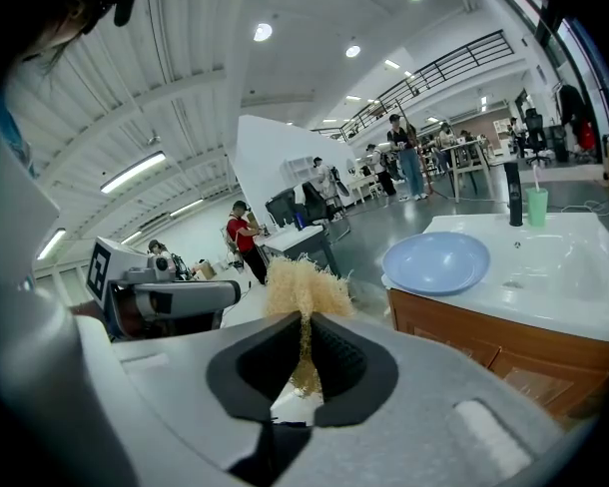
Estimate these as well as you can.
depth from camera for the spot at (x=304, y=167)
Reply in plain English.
The camera sees the spot at (x=304, y=167) at a depth of 3.46 metres.
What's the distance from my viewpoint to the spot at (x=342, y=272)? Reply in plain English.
The depth of the spot at (x=342, y=272) is 1.43 metres.
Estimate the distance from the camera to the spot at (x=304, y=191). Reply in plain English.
By my estimate, the spot at (x=304, y=191) is 2.06 metres from the camera.
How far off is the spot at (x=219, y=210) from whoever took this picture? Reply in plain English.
The z-distance from the camera to the spot at (x=219, y=210) is 4.36 metres.
